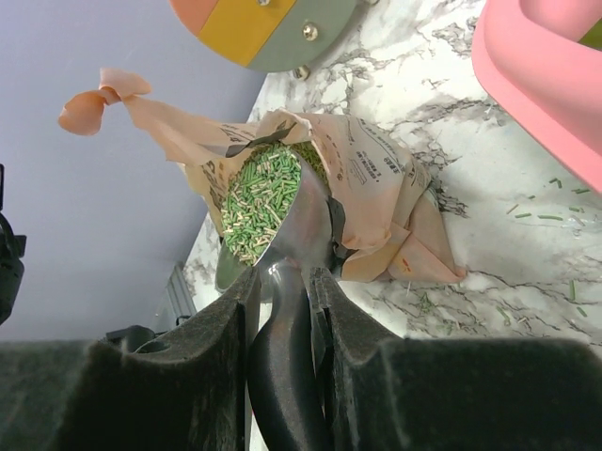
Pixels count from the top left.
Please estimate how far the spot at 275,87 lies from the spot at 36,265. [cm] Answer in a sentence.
Measured in 3D, the distance from the spot at 275,87 to the spot at 36,265 is 58.7 cm.
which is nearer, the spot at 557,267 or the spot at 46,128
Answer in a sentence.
In the comparison between the spot at 557,267 and the spot at 46,128, the closer to the camera is the spot at 557,267.
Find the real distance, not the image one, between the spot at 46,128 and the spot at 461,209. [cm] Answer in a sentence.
The actual distance between the spot at 46,128 and the spot at 461,209 is close to 69.0 cm.
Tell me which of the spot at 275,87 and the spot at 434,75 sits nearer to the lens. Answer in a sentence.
Of the spot at 275,87 and the spot at 434,75, the shallower in depth is the spot at 434,75.
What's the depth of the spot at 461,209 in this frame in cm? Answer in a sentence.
Measured from the camera, the spot at 461,209 is 31.5 cm away.
